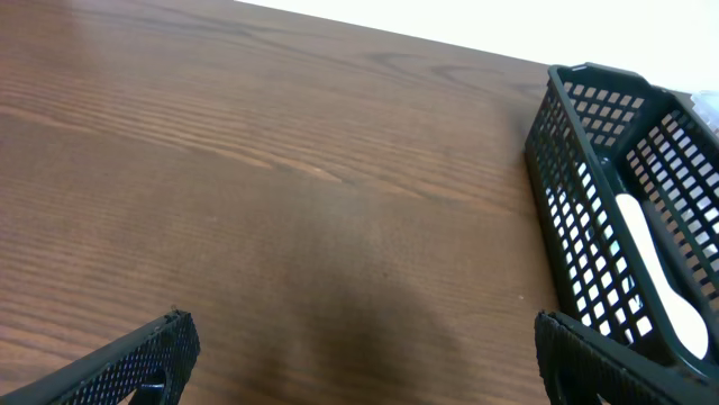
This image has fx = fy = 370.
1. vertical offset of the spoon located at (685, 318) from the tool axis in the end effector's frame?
The gripper should go 4.6 inches down.
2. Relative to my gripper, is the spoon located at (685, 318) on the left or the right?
right
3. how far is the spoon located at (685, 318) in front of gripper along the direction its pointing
5.0 inches from the fingertips.
